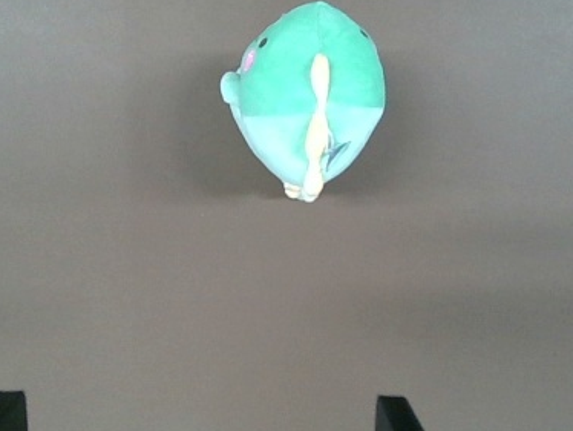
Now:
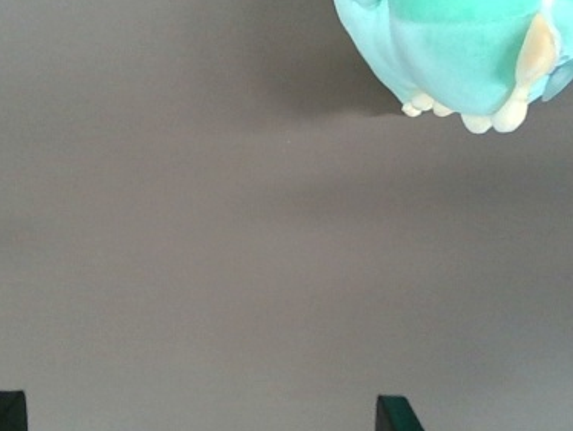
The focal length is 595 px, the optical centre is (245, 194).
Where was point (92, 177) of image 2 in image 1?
[46, 230]
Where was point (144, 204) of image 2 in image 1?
[85, 256]
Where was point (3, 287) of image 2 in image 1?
out of view
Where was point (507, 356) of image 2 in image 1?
hidden
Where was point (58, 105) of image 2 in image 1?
[27, 172]
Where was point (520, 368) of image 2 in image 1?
out of view
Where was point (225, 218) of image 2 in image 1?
[149, 274]
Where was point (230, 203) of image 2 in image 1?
[153, 261]
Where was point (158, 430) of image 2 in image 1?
out of view
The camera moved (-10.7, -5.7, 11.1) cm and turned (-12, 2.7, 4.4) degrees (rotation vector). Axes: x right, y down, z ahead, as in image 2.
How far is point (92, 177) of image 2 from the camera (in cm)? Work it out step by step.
Same point in image 1: (46, 230)
Lens distortion: small
Corrected for the turn = (46, 230) rotated by (12, -2.7, -4.4) degrees = (11, 121)
Parallax in x = 11 − 92 = -81 px
Pixels from centre = 11 − 245 = -234 px
Depth = (focal length × move right − pixels from centre × move ahead) ÷ parallax = (595 × (-10.7) − (-234) × 11.1) ÷ (-81) = (-6366.5 − (-2597.4)) ÷ (-81) = -3769.1 ÷ (-81) = 46.5 cm
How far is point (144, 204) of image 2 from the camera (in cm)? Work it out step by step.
Same point in image 1: (85, 256)
Lens distortion: small
Corrected for the turn = (85, 256) rotated by (12, -2.7, -4.4) degrees = (55, 144)
Parallax in x = 55 − 144 = -89 px
Pixels from centre = 55 − 245 = -190 px
Depth = (focal length × move right − pixels from centre × move ahead) ÷ parallax = (595 × (-10.7) − (-190) × 11.1) ÷ (-89) = (-6366.5 − (-2109)) ÷ (-89) = -4257.5 ÷ (-89) = 47.8 cm
